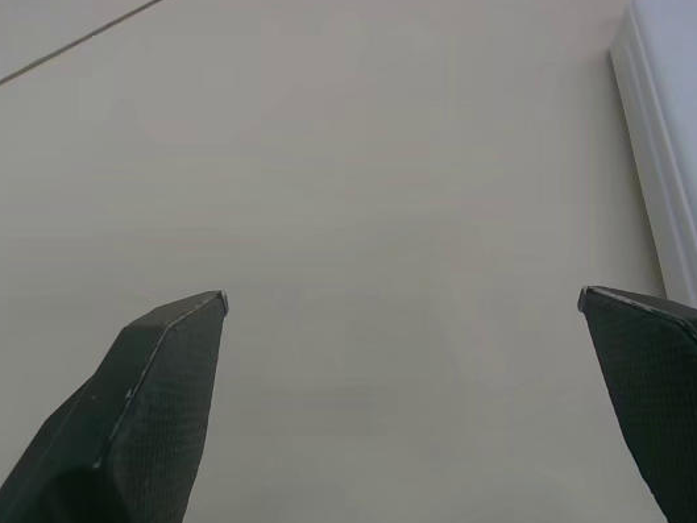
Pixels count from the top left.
Question: The spot at pixel (681, 457) from the spot at pixel (639, 361), distance? [cm]
Answer: About 1.5 cm

Question: Where along the depth axis is the spot at pixel (161, 486), counting from the camera? [cm]
Answer: About 6.6 cm

Question: Distance from camera to the spot at pixel (156, 418): does it exceed 2.9 cm? (Y/N)
Answer: Y

